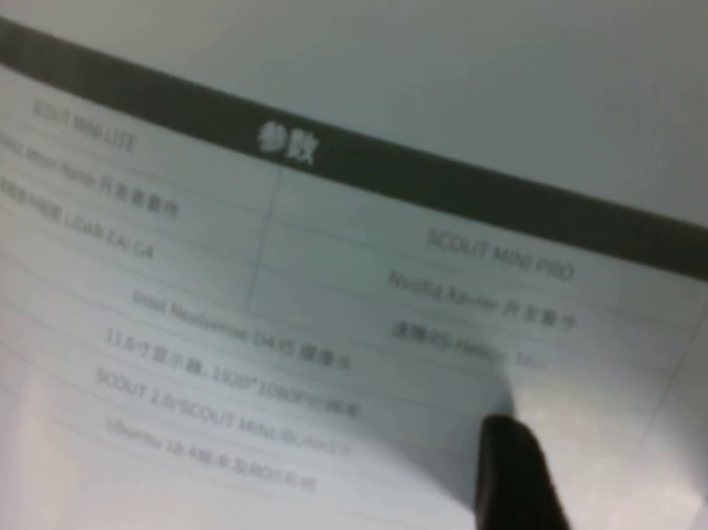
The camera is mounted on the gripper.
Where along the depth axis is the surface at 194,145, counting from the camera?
The camera is separated from the surface at 194,145 by 12.0 cm.
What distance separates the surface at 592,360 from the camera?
The estimated depth of the surface at 592,360 from the camera is 11.9 cm.
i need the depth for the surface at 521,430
The surface at 521,430 sits 10.9 cm from the camera.
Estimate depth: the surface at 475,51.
In camera coordinates, the surface at 475,51 has a depth of 11.2 cm.
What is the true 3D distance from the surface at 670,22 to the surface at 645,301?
The distance separating the surface at 670,22 and the surface at 645,301 is roughly 4.2 cm.
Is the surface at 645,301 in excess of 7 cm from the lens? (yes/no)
Yes.
